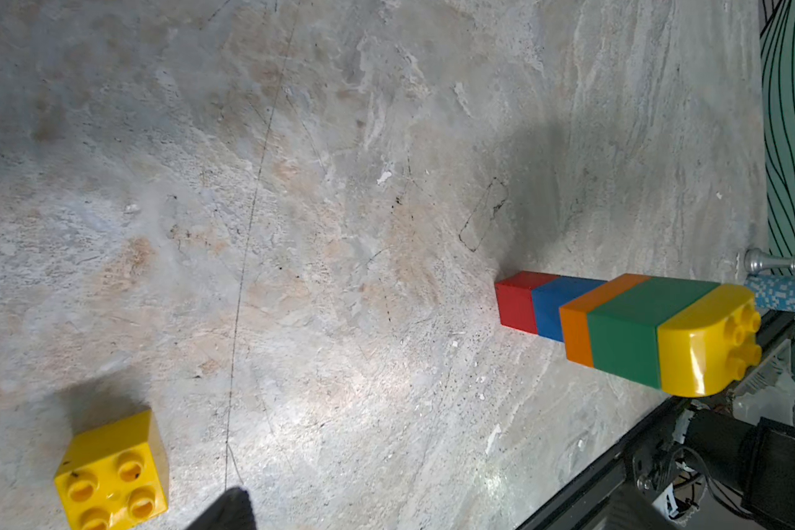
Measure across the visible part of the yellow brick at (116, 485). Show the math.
Actual size ≈ 4.4 cm
Opposite edges: (96, 428), (131, 526)
Size in the image = √((131 − 96)² + (526 − 428)²) = 104 px
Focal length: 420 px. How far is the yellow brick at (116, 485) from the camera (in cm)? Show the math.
Depth = focal length × actual size ÷ size in the image = 420 × 4.4 ÷ 104 = 17.8 cm
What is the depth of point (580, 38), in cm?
34.7
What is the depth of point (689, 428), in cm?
44.7
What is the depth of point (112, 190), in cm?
19.5
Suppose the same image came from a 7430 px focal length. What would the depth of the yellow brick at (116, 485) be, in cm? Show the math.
Depth = focal length × actual size ÷ size in the image = 7430 × 4.4 ÷ 104 = 314.3 cm
